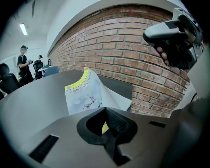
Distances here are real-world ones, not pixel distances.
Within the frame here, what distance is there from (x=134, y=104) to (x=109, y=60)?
18.35 inches

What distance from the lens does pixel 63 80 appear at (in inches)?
12.68

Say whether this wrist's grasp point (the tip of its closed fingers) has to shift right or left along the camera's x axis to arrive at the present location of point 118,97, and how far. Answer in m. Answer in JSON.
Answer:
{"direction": "right", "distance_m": 0.049}

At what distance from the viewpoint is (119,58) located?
0.353 meters

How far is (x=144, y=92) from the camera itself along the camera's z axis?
13.15 inches

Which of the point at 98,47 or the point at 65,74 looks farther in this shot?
the point at 65,74

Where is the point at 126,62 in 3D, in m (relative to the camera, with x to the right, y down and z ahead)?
(0.159, -0.154, 0.338)

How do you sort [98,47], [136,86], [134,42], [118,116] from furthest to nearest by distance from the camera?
[98,47] > [136,86] > [134,42] > [118,116]

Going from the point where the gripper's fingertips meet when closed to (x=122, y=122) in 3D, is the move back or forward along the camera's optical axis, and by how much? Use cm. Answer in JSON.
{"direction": "back", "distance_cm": 5.2}

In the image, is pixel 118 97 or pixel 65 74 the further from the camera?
pixel 65 74

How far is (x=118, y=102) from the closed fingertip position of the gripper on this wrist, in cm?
7.6

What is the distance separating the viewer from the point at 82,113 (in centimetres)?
7.2

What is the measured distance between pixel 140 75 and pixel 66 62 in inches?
43.40

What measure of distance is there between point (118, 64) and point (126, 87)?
19.1 centimetres

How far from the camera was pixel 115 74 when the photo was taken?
0.413m

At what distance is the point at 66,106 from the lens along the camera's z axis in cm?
14.7

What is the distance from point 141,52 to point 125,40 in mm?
141

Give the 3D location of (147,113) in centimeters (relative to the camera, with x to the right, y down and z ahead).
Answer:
(42.7, 29.9, 36.2)

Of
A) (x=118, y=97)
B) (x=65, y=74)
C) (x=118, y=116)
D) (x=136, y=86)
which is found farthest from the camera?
(x=65, y=74)

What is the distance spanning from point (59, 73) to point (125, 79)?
76.3 cm

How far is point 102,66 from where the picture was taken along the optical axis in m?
0.445

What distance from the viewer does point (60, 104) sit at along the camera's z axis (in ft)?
0.488

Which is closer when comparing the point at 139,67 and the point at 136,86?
the point at 139,67

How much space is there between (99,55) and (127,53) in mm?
239

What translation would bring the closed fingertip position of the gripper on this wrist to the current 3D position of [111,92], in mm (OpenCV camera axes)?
(20, -10, 105)

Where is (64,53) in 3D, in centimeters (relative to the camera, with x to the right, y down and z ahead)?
(-78.3, -57.7, 72.6)

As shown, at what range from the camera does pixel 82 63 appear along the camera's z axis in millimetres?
559
